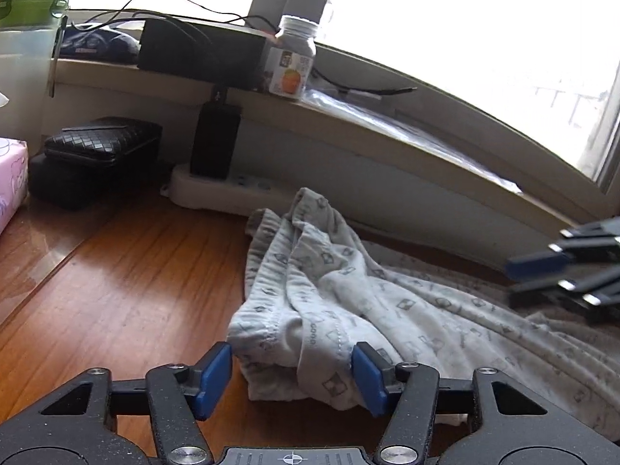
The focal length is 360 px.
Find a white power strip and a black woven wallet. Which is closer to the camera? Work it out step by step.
White power strip: pixel (228, 186), depth ≈ 30.5 cm
Black woven wallet: pixel (103, 140), depth ≈ 24.2 cm
Depths: 24.2 < 30.5
Answer: black woven wallet
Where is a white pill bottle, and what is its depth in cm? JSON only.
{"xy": [293, 54], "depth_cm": 28.8}
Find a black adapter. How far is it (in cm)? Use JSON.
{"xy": [216, 138], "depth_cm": 29.0}
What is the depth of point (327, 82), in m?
0.377
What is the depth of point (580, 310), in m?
0.183
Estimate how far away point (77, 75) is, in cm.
28.9
